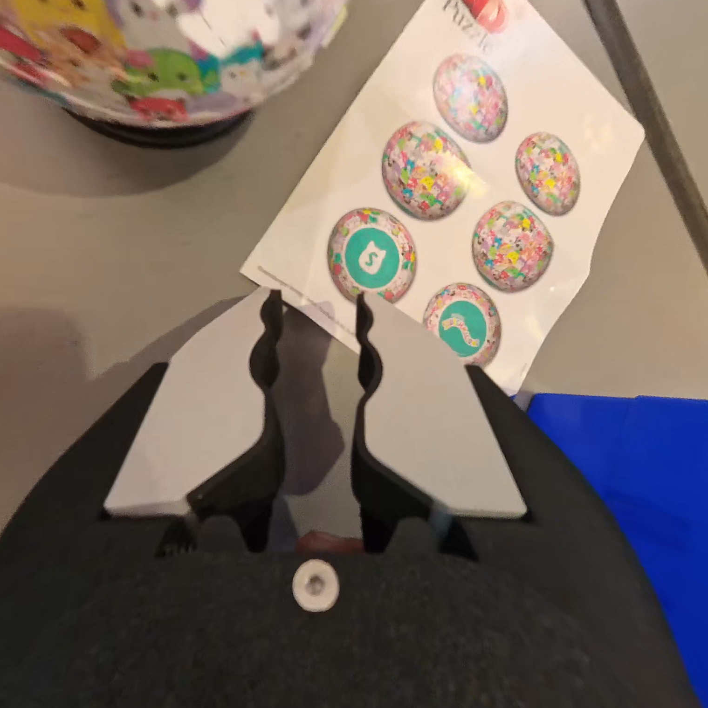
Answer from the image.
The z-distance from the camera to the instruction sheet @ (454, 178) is 18.5 cm.
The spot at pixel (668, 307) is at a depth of 24.5 cm.
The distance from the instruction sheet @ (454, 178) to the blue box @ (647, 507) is 15.2 cm.
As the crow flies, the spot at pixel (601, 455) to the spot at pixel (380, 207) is 13.6 cm.
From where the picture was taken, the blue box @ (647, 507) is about 13.9 cm away.
